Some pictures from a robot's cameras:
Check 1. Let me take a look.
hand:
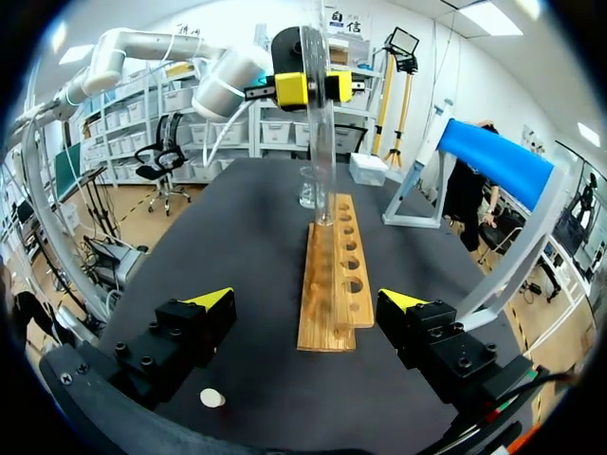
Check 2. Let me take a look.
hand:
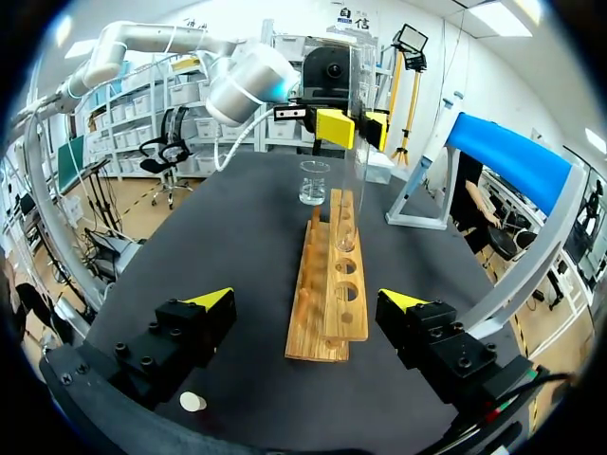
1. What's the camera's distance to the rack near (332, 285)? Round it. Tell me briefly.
It's about 17 cm away.
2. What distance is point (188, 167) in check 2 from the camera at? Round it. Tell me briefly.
Looks like 201 cm.
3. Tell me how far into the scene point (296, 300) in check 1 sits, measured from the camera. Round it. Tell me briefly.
Maybe 26 cm.
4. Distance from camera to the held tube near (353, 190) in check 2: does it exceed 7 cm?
yes
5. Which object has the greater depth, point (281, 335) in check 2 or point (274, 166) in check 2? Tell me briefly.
point (274, 166) in check 2
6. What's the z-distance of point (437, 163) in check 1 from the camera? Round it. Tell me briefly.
Looks like 228 cm.
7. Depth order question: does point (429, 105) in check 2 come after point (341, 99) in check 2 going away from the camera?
yes
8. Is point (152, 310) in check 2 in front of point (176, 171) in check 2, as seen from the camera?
yes
